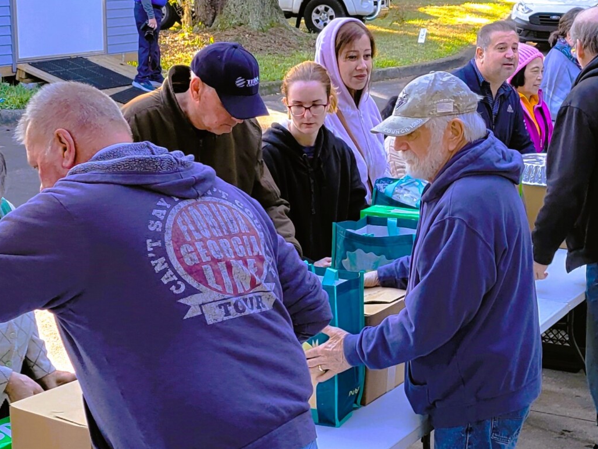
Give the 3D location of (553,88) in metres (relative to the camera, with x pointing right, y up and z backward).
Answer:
(1.68, 0.90, -7.18)

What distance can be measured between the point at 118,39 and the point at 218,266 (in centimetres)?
1429

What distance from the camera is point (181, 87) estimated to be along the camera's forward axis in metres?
3.94

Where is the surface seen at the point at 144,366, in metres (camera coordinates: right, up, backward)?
(-0.29, -0.26, -2.04)

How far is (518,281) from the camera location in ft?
10.1

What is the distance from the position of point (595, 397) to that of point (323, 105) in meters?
1.67

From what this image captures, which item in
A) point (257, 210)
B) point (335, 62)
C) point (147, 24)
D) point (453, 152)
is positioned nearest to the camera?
point (257, 210)

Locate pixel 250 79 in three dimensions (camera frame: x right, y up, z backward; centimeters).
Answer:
(-16, 49, -369)

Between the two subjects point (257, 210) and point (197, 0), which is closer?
point (257, 210)

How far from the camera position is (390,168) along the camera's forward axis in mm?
5506

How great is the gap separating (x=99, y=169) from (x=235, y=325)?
1.31 feet

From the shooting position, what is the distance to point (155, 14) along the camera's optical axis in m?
13.1

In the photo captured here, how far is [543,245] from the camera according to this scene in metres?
4.33

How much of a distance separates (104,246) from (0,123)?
1074 centimetres

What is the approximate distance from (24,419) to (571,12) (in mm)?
5495

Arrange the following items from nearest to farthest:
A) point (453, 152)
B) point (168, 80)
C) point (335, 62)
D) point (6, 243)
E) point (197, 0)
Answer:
point (6, 243) < point (453, 152) < point (168, 80) < point (335, 62) < point (197, 0)

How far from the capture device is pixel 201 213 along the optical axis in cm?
214

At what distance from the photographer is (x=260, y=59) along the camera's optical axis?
1637 cm

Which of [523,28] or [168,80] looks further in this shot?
[523,28]

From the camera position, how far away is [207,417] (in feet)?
6.71

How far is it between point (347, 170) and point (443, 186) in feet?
5.41

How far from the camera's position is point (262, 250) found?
2234 millimetres

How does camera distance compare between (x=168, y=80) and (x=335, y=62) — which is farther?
(x=335, y=62)
